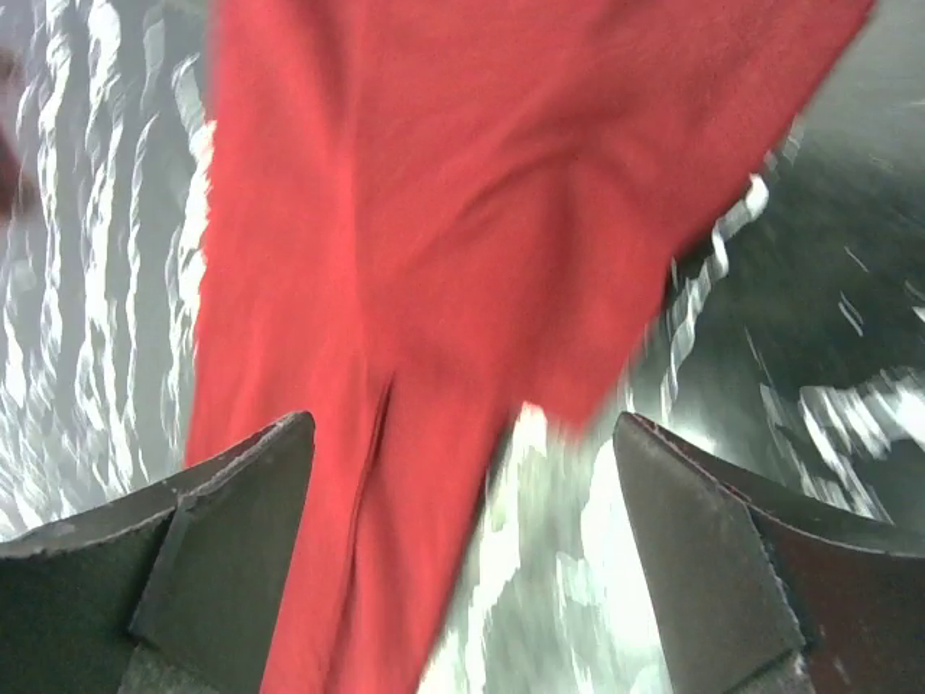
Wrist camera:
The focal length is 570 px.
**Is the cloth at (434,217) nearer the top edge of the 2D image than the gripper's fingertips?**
Yes.

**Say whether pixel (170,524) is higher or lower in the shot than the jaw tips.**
Lower.

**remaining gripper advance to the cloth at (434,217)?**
11.6 centimeters.

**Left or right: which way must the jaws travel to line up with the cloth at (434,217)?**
Left.

